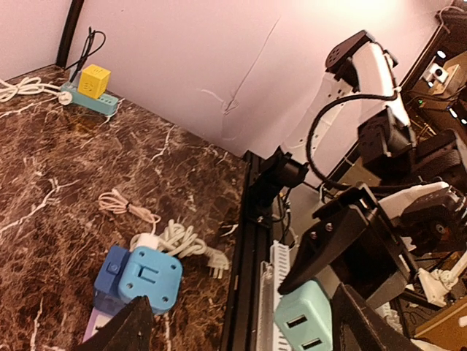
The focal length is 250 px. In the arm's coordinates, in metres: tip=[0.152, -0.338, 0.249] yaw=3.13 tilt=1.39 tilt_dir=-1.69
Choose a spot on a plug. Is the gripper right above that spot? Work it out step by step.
Plug: at (217, 262)
Spot straight below the gripper: below the image
Gap right in the image ~ 0.092 m
Gap up in the image ~ 0.183 m
Image right, in the arm's axes = (cos(yaw), sin(yaw)) = (cos(3.13), sin(3.13)) = (-1.000, 0.012)
Image up, in the arm's axes = (-sin(yaw), cos(yaw)) = (-0.012, -1.000)
Move = gap right * image right + gap up * image up = 0.092 * (-1.000, 0.012) + 0.183 * (-0.012, -1.000) = (-0.094, -0.182) m
Goal = tip + move = (0.152, -0.338) + (-0.094, -0.182) = (0.058, -0.520) m
Length of the move = sqrt((-0.094)**2 + (-0.182)**2) = 0.205 m
Lined up (within 0.02 m)? 0.205 >= 0.02, so no
